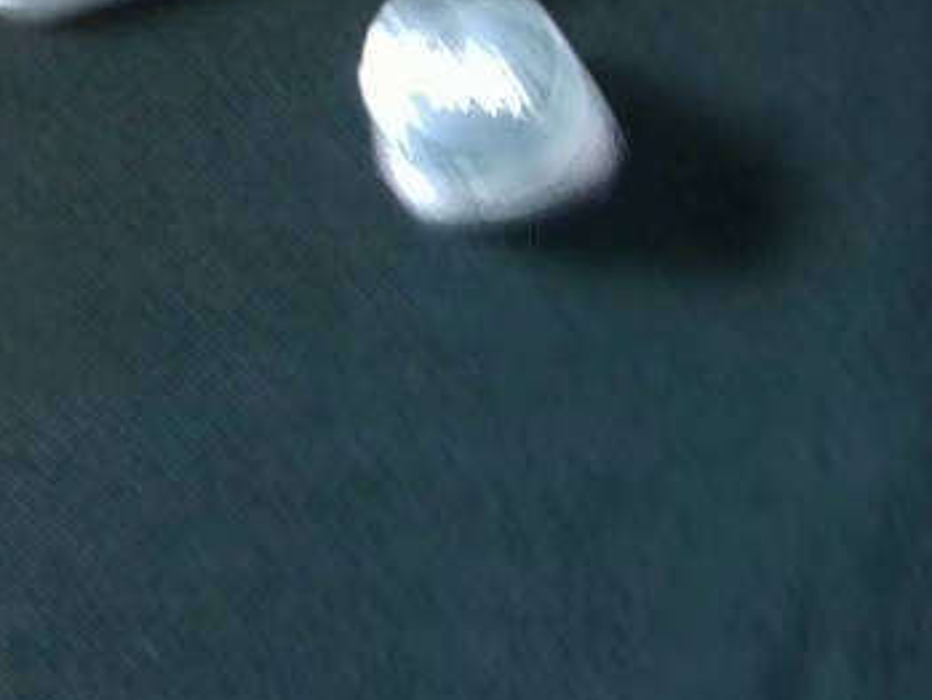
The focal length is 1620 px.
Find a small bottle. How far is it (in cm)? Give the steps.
Pixel: (490, 121)
Edge pixels: (374, 151), (575, 51)
Apparent span = sqrt((575 - 374)^2 + (151 - 51)^2) = 225 px
True span ≈ 3.8 cm
Depth = focal length * true span / apparent span = 1620 * 3.8 / 225 = 27.4 cm
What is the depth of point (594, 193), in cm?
34.3
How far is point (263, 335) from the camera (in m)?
0.343
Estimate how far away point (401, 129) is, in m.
0.263
